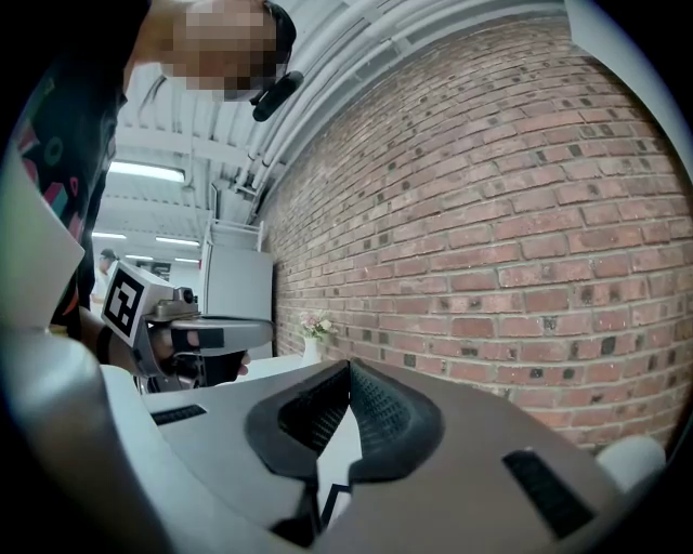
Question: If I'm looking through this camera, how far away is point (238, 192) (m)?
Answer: approximately 2.067 m

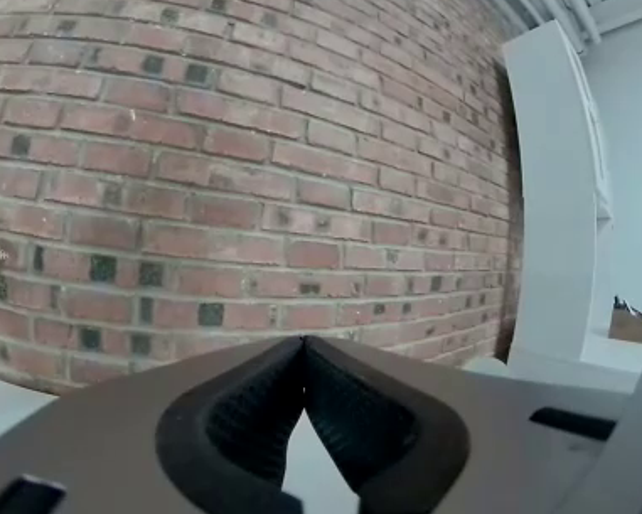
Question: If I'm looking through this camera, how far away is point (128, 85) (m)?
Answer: approximately 0.304 m

